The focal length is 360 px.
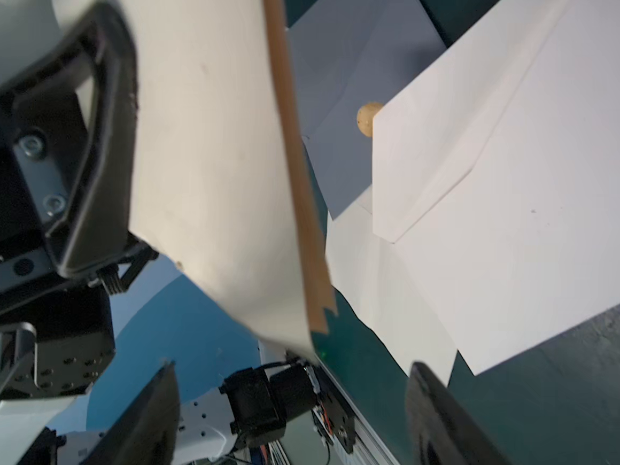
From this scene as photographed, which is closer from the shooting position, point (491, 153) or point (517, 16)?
point (517, 16)

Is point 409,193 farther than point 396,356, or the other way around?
point 396,356

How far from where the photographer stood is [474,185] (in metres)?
0.236

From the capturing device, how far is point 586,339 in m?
0.207

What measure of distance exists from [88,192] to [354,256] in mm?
316

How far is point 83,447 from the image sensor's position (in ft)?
1.301

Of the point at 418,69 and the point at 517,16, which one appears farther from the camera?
the point at 418,69

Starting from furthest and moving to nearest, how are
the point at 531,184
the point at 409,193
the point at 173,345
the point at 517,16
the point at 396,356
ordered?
the point at 173,345 > the point at 396,356 > the point at 409,193 > the point at 531,184 > the point at 517,16

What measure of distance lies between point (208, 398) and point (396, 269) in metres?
0.327

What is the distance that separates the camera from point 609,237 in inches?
7.14

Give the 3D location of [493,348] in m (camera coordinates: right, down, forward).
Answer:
(0.122, 0.070, 0.263)

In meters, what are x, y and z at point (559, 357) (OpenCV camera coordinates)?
(0.139, 0.063, 0.223)

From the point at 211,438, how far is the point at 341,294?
0.778ft

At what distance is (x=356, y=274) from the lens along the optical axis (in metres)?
0.392

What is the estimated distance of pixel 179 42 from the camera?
58mm

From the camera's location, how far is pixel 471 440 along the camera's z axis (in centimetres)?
7.6

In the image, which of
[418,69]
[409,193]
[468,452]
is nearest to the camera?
[468,452]

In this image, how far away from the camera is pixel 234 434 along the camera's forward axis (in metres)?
0.492

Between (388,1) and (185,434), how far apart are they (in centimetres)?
48.7

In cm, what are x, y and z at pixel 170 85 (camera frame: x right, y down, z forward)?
(-2.7, -2.6, 6.4)

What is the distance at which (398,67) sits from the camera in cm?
26.2

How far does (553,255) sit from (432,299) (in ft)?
0.350

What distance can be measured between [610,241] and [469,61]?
11.4 cm
